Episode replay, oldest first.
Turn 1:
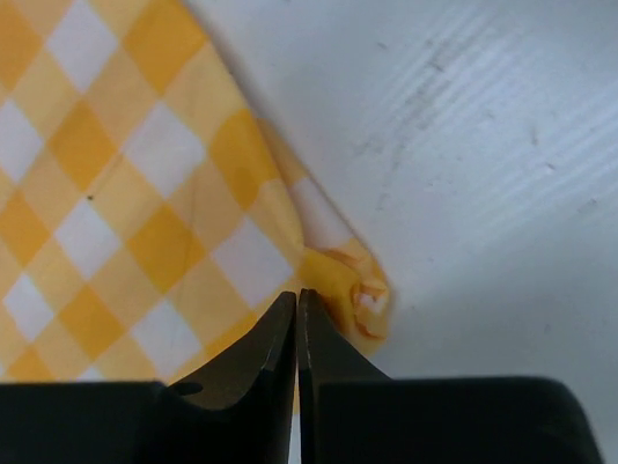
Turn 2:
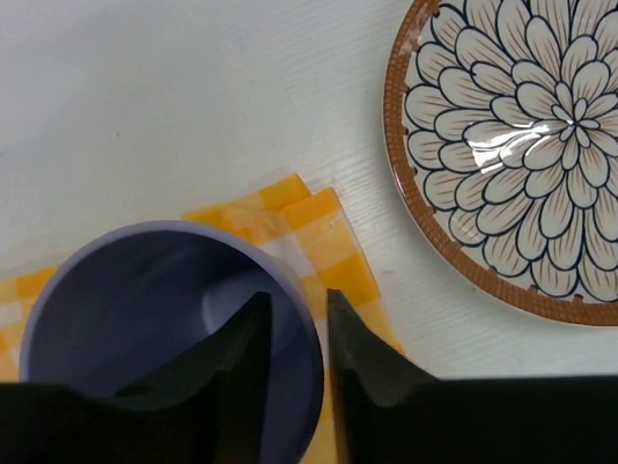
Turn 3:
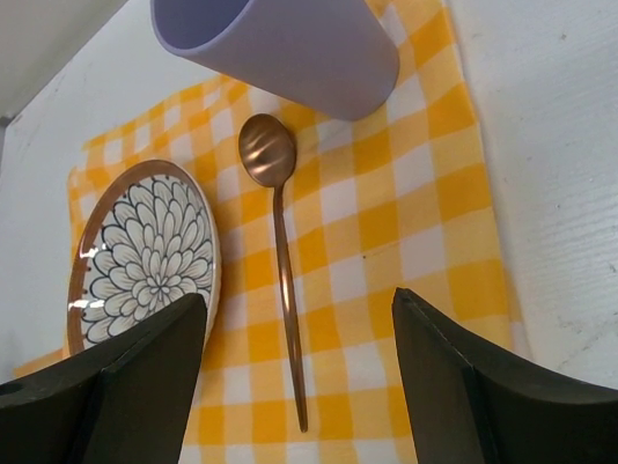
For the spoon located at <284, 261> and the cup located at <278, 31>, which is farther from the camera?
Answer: the spoon
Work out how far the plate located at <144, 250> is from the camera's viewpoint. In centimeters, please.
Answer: 40.8 cm
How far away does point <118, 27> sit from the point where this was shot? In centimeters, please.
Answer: 57.1 cm
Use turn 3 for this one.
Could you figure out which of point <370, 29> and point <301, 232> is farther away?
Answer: point <301, 232>
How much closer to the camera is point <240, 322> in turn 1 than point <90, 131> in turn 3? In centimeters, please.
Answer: 40.1 cm
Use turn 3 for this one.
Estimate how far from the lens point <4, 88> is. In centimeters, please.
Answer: 74.4 cm
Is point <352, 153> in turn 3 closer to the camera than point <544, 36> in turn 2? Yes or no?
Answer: no
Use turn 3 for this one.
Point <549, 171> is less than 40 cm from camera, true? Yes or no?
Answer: yes
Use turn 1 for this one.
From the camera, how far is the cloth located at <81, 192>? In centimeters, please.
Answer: 17.7 cm
